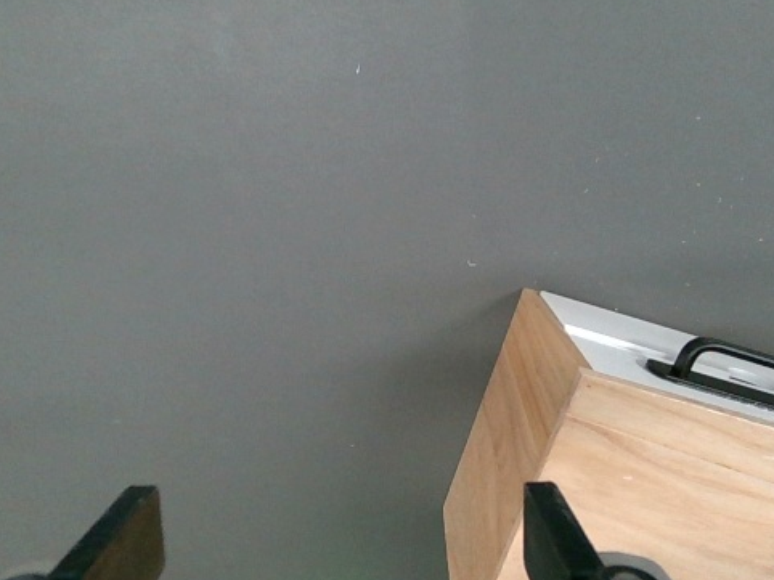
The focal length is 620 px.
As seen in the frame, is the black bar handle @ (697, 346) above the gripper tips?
yes
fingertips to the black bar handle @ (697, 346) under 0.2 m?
no
